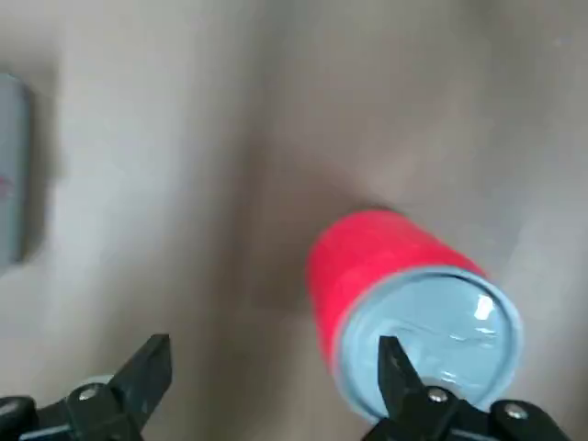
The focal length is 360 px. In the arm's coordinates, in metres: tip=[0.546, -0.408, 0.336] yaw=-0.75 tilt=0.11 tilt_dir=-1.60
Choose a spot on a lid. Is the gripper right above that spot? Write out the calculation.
Lid: pixel (456, 325)
Where the gripper would land: (275, 210)
Offset right in the picture: about 0.154 m
Offset up in the picture: about -0.067 m
Picture right, in the arm's axes = (cos(yaw), sin(yaw)) = (cos(-0.75), sin(-0.75)) = (0.732, -0.682)
Picture up, in the arm's axes = (-sin(yaw), cos(yaw)) = (0.682, 0.732)
Move = offset right * picture right + offset up * picture up = 0.154 * (0.732, -0.682) + (-0.067) * (0.682, 0.732) = (0.067, -0.154) m
New position = tip + move = (0.546, -0.408) + (0.067, -0.154) = (0.613, -0.562) m
Distance to move = sqrt(0.067^2 + (-0.154)^2) = 0.168 m
Lined up (within 0.02 m)? 0.168 >= 0.02, so no
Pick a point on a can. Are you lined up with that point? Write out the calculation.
Can: pixel (382, 276)
Where the gripper would land: (275, 210)
Offset right in the picture: about 0.092 m
Offset up in the picture: about -0.027 m
Picture right, in the arm's axes = (cos(yaw), sin(yaw)) = (cos(-0.75), sin(-0.75)) = (0.732, -0.682)
Picture up, in the arm's axes = (-sin(yaw), cos(yaw)) = (0.682, 0.732)
Move = offset right * picture right + offset up * picture up = 0.092 * (0.732, -0.682) + (-0.027) * (0.682, 0.732) = (0.049, -0.083) m
New position = tip + move = (0.546, -0.408) + (0.049, -0.083) = (0.595, -0.491) m
Distance to move = sqrt(0.049^2 + (-0.083)^2) = 0.096 m
Lined up (within 0.02 m)? 0.096 >= 0.02, so no
